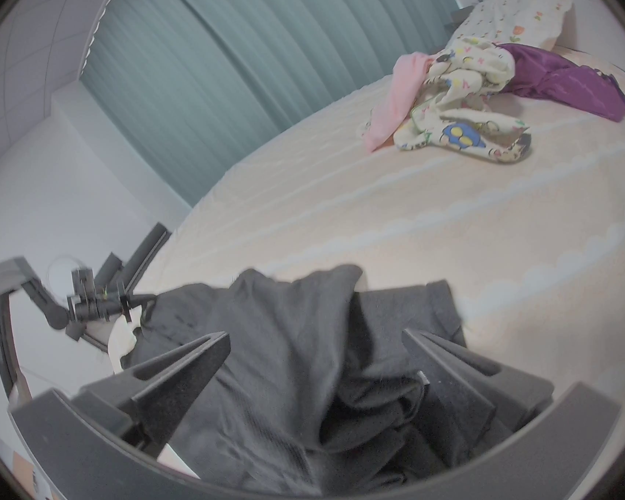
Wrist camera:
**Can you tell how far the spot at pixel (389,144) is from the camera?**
245 mm

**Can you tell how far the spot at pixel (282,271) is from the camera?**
205 mm

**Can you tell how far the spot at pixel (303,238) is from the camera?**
218 mm

